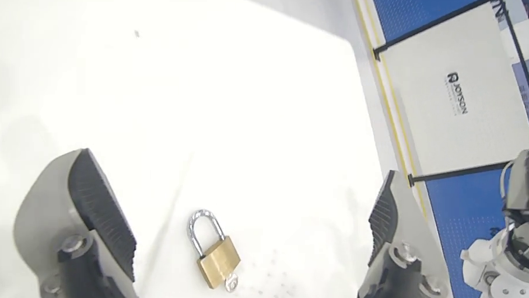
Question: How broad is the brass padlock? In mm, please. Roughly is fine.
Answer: 41 mm wide.

